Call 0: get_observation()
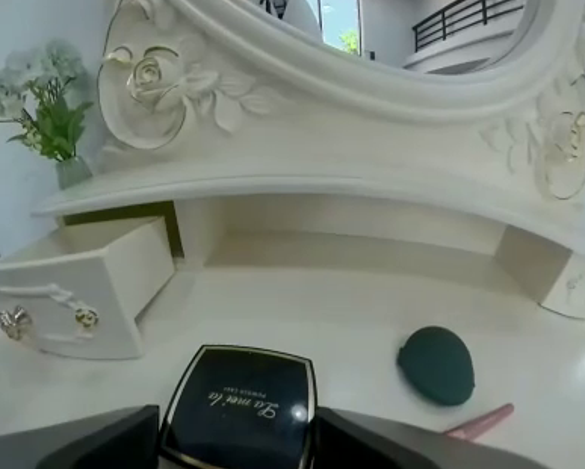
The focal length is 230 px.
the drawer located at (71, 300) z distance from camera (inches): 3.3
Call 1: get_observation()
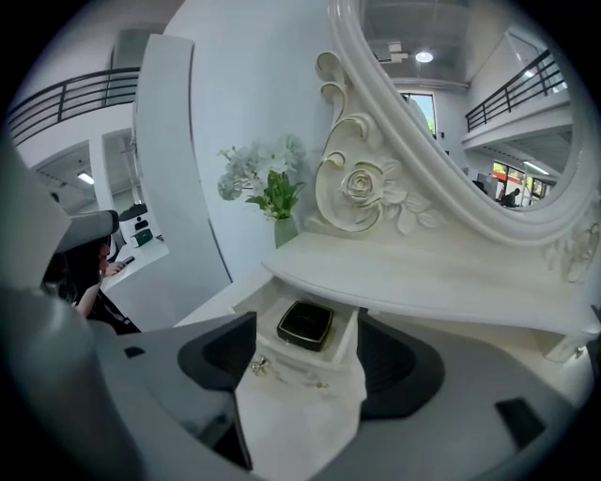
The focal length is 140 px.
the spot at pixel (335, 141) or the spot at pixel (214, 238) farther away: spot at pixel (214, 238)
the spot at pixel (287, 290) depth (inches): 9.2
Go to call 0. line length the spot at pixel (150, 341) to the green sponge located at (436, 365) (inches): 7.5
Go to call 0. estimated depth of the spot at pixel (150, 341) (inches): 4.9
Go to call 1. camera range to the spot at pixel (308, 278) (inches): 6.8
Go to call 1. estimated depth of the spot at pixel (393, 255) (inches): 7.7
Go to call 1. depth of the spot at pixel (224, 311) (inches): 9.3
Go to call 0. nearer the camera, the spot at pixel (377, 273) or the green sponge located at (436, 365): green sponge located at (436, 365)
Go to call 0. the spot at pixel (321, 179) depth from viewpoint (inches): 6.2
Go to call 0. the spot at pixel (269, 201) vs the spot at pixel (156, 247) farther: spot at pixel (269, 201)
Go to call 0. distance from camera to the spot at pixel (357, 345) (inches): 5.7
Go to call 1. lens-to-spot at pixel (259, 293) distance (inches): 7.9
